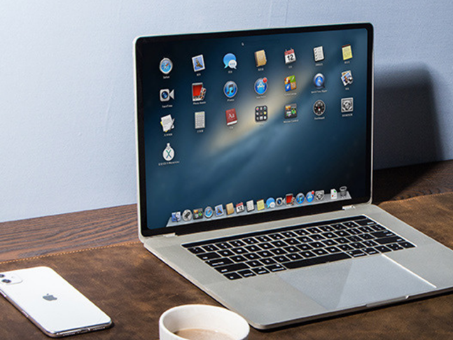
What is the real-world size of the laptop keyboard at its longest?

0.25 m

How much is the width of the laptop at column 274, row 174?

0.39 m

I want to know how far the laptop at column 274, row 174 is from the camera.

1.56 m

